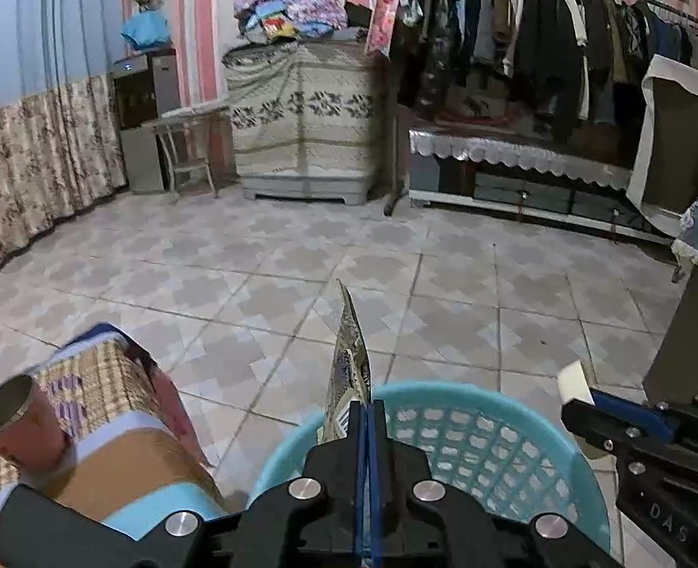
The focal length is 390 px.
Estimate the real-world distance between the spot at pixel 589,39 and the spot at pixel 97,189. (Unit: m) Answer: 3.10
Give me the range from the camera to the spot at pixel 379,122. (Unit: m) Answer: 1.93
If I'm looking through this camera, how far away is the spot at pixel 589,39? (Unit: m) Answer: 1.21
Does the spot at pixel 331,243 fall at a range of less than 3 meters from the camera? Answer yes or no. Answer: yes
which one is more distant the spot at pixel 97,189 or the spot at pixel 483,304 Answer: spot at pixel 97,189
how far is the spot at pixel 310,94 from the spot at pixel 483,304 in real life
(Unit: m) Answer: 1.28
